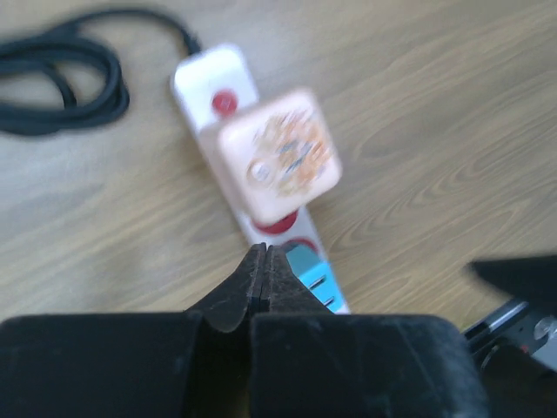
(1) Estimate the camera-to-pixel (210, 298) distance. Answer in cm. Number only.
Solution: 8.8
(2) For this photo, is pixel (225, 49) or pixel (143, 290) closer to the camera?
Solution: pixel (225, 49)
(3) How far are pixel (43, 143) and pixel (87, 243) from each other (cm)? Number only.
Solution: 7.0
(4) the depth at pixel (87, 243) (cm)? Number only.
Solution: 23.5
